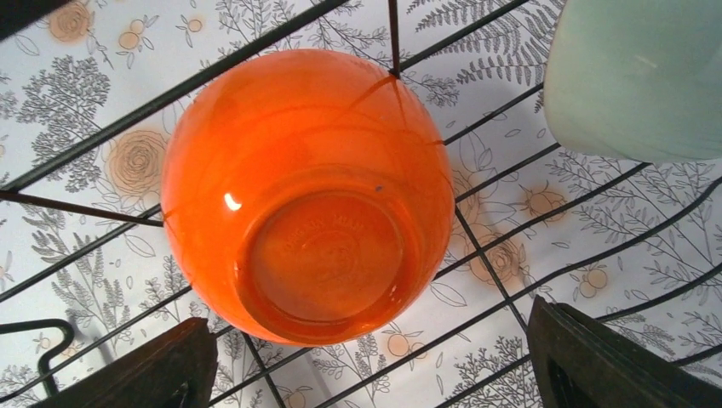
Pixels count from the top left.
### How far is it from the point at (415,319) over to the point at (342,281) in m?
0.093 meters

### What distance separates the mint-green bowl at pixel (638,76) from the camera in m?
0.109 meters

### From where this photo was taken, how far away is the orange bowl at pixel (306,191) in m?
0.099 meters

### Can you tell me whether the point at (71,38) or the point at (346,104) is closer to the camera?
the point at (346,104)

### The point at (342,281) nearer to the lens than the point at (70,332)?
yes

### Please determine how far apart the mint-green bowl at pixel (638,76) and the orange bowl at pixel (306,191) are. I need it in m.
0.105 meters

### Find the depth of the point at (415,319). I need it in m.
0.190 meters

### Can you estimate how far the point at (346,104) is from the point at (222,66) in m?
0.035 meters

